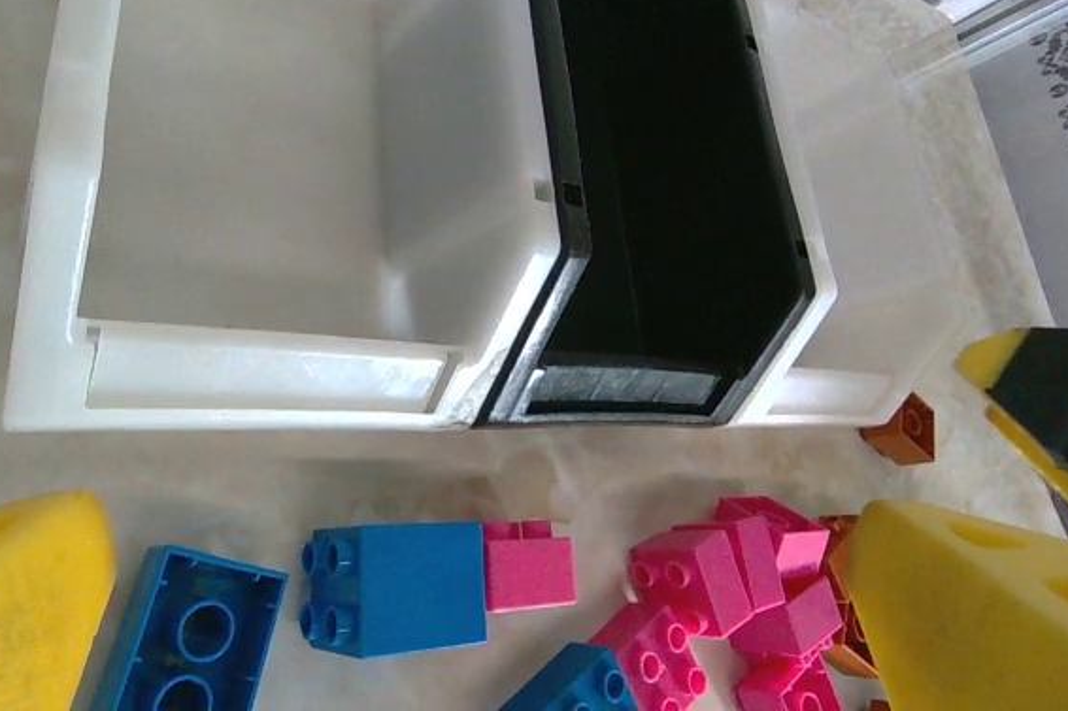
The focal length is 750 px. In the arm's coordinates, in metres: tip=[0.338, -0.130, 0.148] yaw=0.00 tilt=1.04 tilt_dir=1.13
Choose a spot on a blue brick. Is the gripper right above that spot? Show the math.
Blue brick: at (582, 681)
Where the gripper would land: (202, 568)
Error right in the picture ~ 0.121 m
Error up in the picture ~ -0.027 m
Picture right, in the arm's axes = (cos(yaw), sin(yaw)) = (cos(0.00), sin(0.00)) = (1.000, 0.000)
Picture up, in the arm's axes = (-sin(yaw), cos(yaw)) = (0.000, 1.000)
Move = error right * picture right + error up * picture up = 0.121 * (1.000, 0.000) + (-0.027) * (0.000, 1.000) = (0.121, -0.027) m
Target = tip + move = (0.338, -0.130) + (0.121, -0.027) = (0.459, -0.157) m
Distance to move = sqrt(0.121**2 + (-0.027)**2) = 0.124 m
Lined up (within 0.02 m)? 0.124 >= 0.02, so no
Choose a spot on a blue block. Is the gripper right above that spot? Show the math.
Blue block: at (191, 645)
Where the gripper would land: (202, 568)
Error right in the picture ~ 0.001 m
Error up in the picture ~ -0.016 m
Picture right, in the arm's axes = (cos(yaw), sin(yaw)) = (cos(0.00), sin(0.00)) = (1.000, 0.000)
Picture up, in the arm's axes = (-sin(yaw), cos(yaw)) = (0.000, 1.000)
Move = error right * picture right + error up * picture up = 0.001 * (1.000, 0.000) + (-0.016) * (0.000, 1.000) = (0.001, -0.016) m
Target = tip + move = (0.338, -0.130) + (0.001, -0.016) = (0.339, -0.146) m
Distance to move = sqrt(0.001**2 + (-0.016)**2) = 0.016 m
Lined up (within 0.02 m)? 0.016 < 0.02, so yes
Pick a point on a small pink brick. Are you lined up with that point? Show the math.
Small pink brick: at (527, 561)
Where the gripper would land: (202, 568)
Error right in the picture ~ 0.090 m
Error up in the picture ~ 0.006 m
Picture right, in the arm's axes = (cos(yaw), sin(yaw)) = (cos(0.00), sin(0.00)) = (1.000, 0.000)
Picture up, in the arm's axes = (-sin(yaw), cos(yaw)) = (0.000, 1.000)
Move = error right * picture right + error up * picture up = 0.090 * (1.000, 0.000) + 0.006 * (0.000, 1.000) = (0.090, 0.006) m
Target = tip + move = (0.338, -0.130) + (0.090, 0.006) = (0.428, -0.124) m
Distance to move = sqrt(0.090**2 + 0.006**2) = 0.090 m
Lined up (within 0.02 m)? 0.090 >= 0.02, so no
